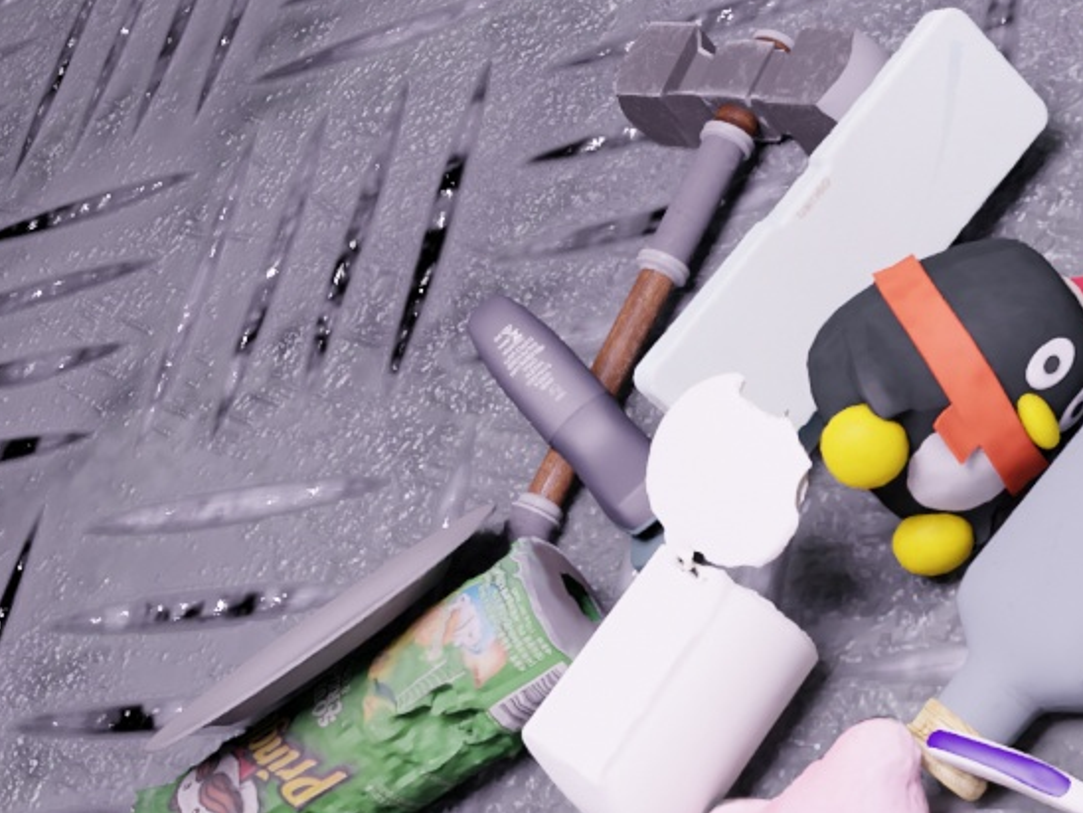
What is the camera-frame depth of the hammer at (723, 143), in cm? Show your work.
Edges: (862, 35), (512, 538)
Actual span across the line of sight ~ 27.5 cm
Span in the image = sqrt((862 - 512)**2 + (538 - 35)**2) = 613 px
Focal length ~ 1810 px
Depth = focal length * actual span / span in the image = 1810 * 27.5 / 613 = 81.2 cm
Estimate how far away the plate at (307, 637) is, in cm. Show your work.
Edges: (157, 750), (490, 508)
Actual span across the line of sight ~ 17.6 cm
Span in the image = sqrt((490 - 157)**2 + (750 - 508)**2) = 412 px
Depth = focal length * actual span / span in the image = 1810 * 17.6 / 412 = 77.3 cm
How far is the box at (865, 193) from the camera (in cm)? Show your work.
Edges: (977, 27), (663, 412)
Actual span across the line of sight ~ 20.7 cm
Span in the image = sqrt((977 - 663)**2 + (412 - 27)**2) = 497 px
Depth = focal length * actual span / span in the image = 1810 * 20.7 / 497 = 75.4 cm
